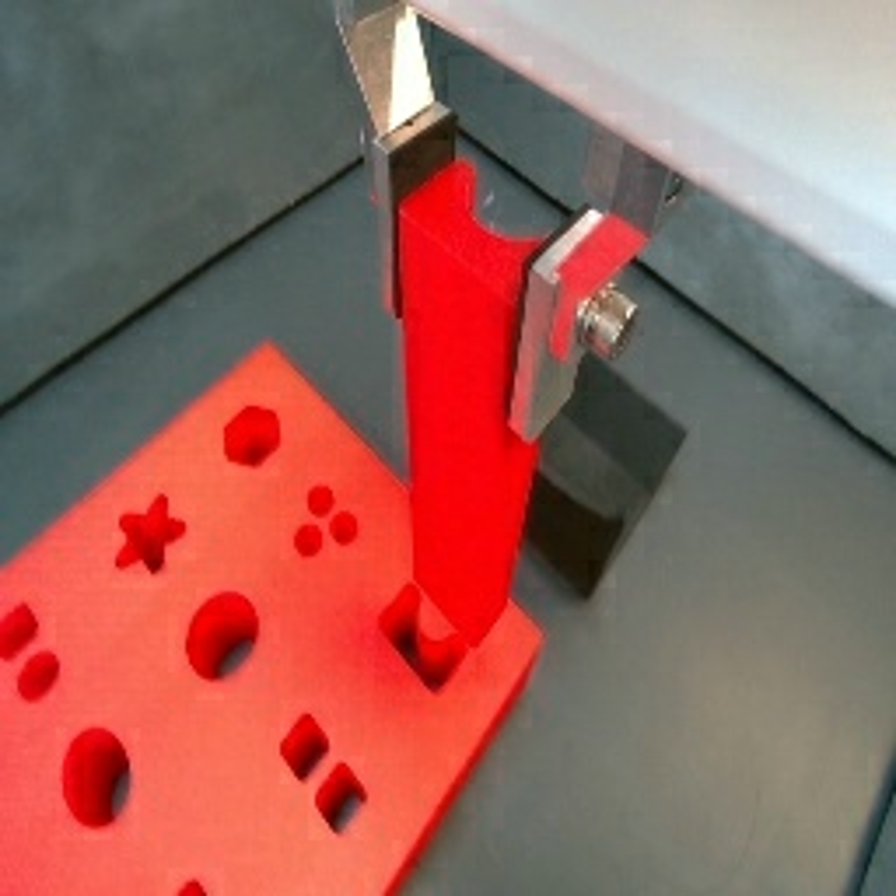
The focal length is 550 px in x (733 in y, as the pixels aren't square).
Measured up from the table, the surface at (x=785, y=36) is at twenty-nine centimetres.
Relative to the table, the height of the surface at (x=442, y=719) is five centimetres.
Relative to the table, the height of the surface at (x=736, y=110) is twenty-eight centimetres.
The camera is thirty-one centimetres above the table.
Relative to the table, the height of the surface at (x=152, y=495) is five centimetres.
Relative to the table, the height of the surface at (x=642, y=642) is zero centimetres.
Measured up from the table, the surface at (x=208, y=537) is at five centimetres.
